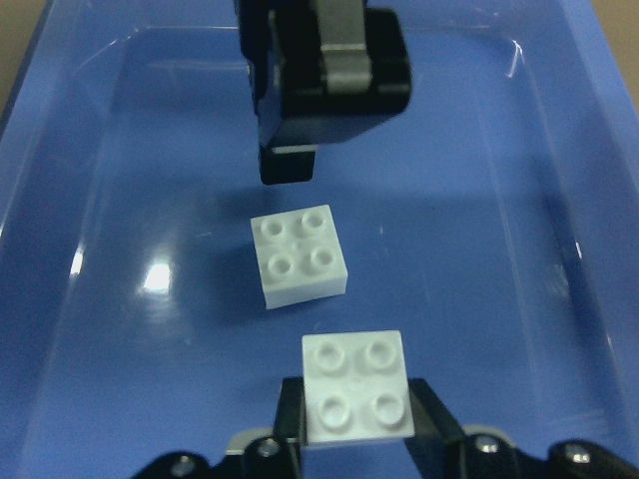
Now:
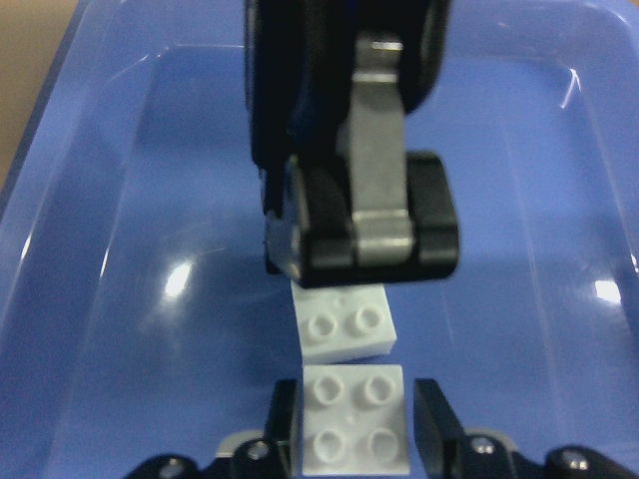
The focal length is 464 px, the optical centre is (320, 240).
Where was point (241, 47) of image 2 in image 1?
[211, 27]
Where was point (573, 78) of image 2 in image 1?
[517, 49]
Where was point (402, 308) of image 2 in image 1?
[359, 256]
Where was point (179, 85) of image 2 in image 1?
[149, 64]
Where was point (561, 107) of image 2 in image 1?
[508, 76]
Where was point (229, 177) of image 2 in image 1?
[197, 145]
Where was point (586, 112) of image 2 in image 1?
[530, 77]
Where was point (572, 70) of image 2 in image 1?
[515, 42]
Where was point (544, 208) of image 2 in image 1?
[490, 164]
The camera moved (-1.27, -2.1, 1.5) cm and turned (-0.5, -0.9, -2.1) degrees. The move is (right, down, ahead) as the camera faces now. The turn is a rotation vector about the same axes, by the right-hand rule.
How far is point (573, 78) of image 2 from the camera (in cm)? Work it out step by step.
In image 1: (517, 49)
Lens distortion: small
Corrected for the turn = (517, 49) rotated by (0.5, 0.9, 2.1) degrees = (533, 50)
Parallax in x = 533 - 573 = -40 px
Pixels from centre = 533 - 320 = 213 px
Depth = (focal length * move right - pixels from centre * move ahead) / parallax = (464 * (-1.27) - 213 * 1.5) / (-40) = (-589.28 - 319.5) / (-40) = -908.78 / (-40) = 22.7 cm
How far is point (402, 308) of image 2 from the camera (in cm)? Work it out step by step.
In image 1: (359, 256)
Lens distortion: small
Corrected for the turn = (359, 256) rotated by (0.5, 0.9, 2.1) degrees = (366, 254)
Parallax in y = 254 - 308 = -54 px
Pixels from centre = 254 - 240 = 14 px
Depth = (focal length * move down - pixels from centre * move ahead) / parallax = (464 * (-2.1) - 14 * 1.5) / (-54) = (-974.4 - 21) / (-54) = -995.4 / (-54) = 18.4 cm
